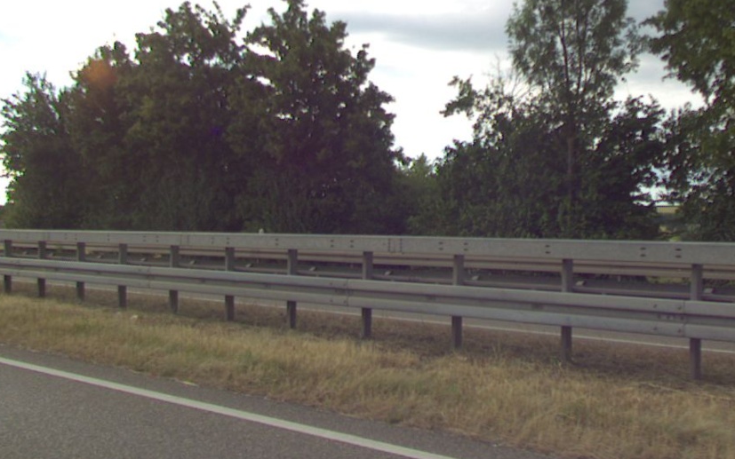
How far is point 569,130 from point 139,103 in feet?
58.4

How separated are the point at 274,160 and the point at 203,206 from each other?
402cm

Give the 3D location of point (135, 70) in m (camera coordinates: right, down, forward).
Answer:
(-10.50, -7.01, 40.20)

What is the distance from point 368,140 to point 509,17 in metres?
6.28

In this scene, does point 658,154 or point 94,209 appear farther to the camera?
point 94,209

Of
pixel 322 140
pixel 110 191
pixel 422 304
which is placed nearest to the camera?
pixel 422 304

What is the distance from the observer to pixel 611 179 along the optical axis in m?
21.3

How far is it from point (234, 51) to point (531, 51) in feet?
52.3

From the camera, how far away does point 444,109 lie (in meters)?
24.1

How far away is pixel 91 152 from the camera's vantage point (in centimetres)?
3582

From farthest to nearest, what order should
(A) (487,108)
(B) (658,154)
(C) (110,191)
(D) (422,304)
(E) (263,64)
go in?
(C) (110,191) > (E) (263,64) > (A) (487,108) > (B) (658,154) > (D) (422,304)

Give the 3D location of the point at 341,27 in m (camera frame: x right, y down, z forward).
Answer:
(-0.87, -6.62, 29.71)

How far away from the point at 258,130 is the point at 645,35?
45.7ft

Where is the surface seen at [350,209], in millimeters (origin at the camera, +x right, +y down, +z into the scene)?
(-539, -610, 28221)

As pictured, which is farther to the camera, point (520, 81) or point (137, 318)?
point (520, 81)

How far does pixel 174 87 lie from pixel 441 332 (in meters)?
23.2

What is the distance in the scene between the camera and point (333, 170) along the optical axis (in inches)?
1111

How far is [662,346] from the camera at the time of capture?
9377 millimetres

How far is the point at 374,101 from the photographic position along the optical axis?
98.8ft

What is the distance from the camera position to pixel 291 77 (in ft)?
91.0

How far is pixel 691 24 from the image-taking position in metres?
18.9

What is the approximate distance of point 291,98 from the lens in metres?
27.8
